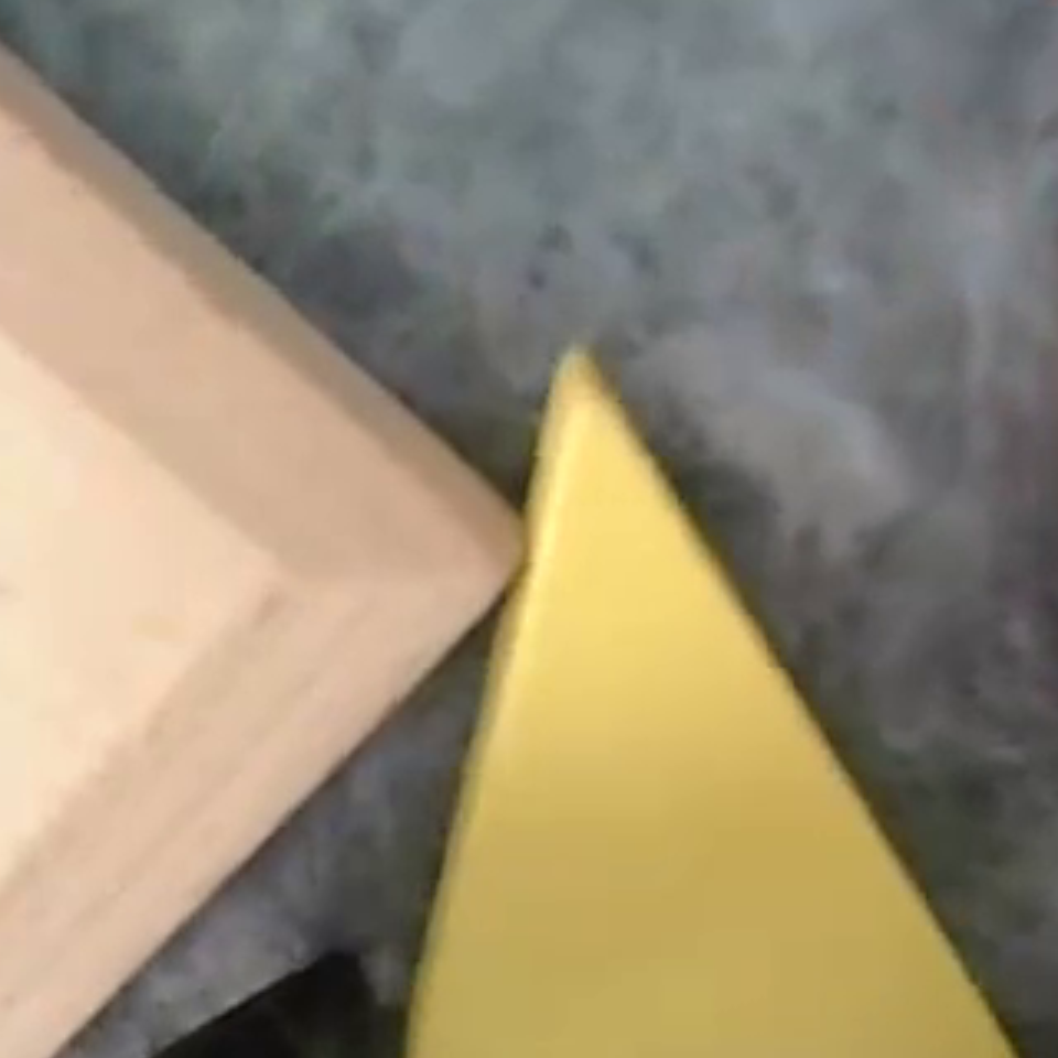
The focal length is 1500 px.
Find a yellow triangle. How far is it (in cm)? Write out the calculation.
Location: (666, 874)
Edge pixels: (435, 903), (1008, 1038)
Size in the image = √((1008 - 435)² + (1038 - 903)²) = 589 px
True size ≈ 4.3 cm
Depth = focal length × true size / size in the image = 1500 × 4.3 / 589 = 11.0 cm
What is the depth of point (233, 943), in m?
0.12
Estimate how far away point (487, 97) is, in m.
0.09
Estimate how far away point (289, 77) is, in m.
0.09
